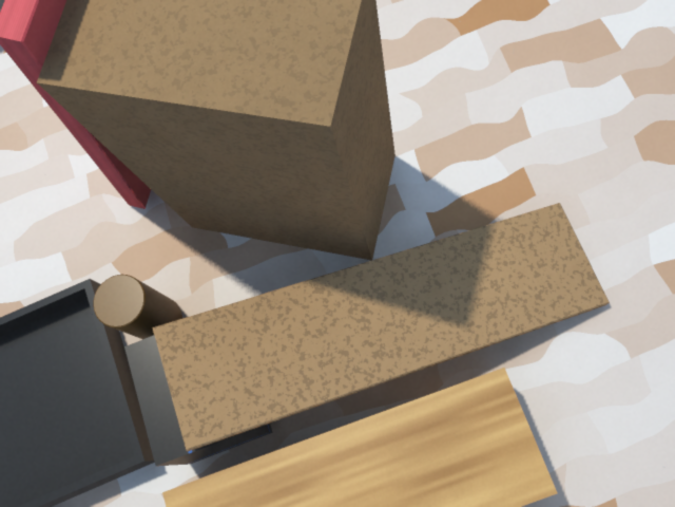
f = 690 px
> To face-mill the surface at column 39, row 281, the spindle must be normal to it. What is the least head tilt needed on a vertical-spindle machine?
0°
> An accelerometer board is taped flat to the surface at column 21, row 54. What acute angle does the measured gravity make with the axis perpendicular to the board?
90°
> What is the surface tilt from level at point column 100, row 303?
0°
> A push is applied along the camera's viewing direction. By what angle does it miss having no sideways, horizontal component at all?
18°
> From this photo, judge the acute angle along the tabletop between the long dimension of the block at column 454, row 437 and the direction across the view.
19°
